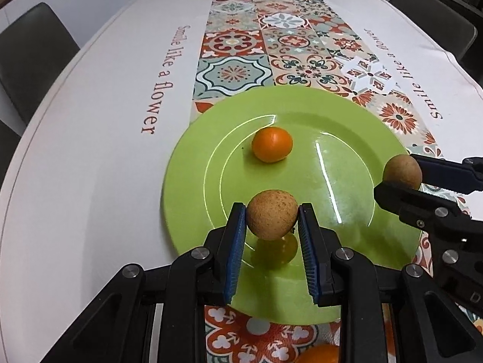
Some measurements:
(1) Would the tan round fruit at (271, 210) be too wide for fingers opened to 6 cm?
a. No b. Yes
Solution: a. No
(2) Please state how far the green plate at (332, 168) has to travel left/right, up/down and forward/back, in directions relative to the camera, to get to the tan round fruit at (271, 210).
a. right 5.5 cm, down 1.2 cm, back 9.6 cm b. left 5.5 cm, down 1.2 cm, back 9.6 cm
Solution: b. left 5.5 cm, down 1.2 cm, back 9.6 cm
